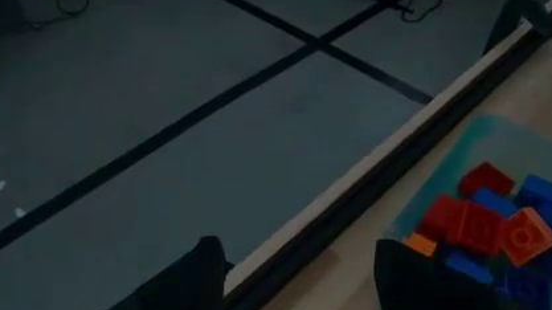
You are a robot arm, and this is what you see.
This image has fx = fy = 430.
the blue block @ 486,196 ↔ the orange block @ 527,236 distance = 4.7 centimetres
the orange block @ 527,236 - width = 3.4 centimetres
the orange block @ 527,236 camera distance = 31.0 centimetres
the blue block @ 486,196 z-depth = 34.5 centimetres
